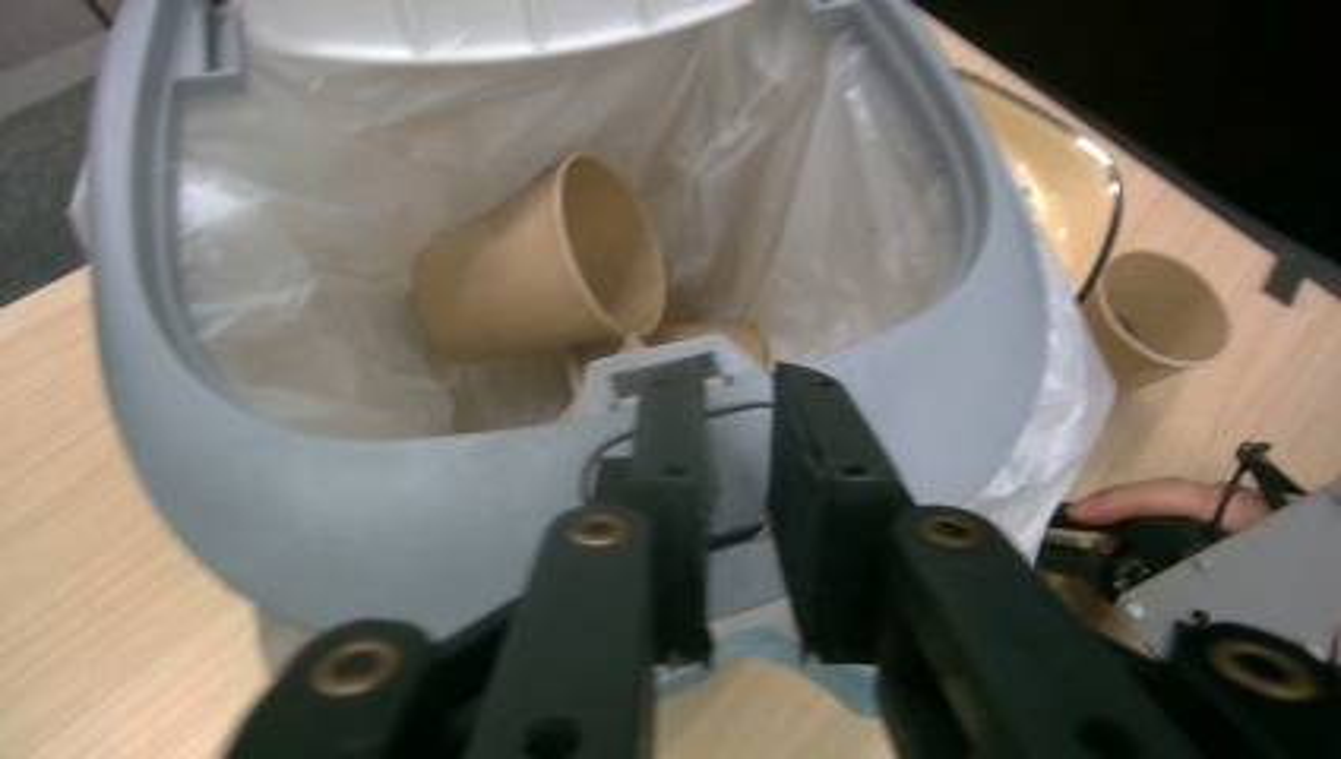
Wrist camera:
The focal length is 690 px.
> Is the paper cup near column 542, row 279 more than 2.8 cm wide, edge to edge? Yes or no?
Yes
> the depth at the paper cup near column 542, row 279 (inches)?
The camera is 9.7 in from the paper cup near column 542, row 279.
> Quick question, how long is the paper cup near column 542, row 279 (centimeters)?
Around 9.7 cm long.
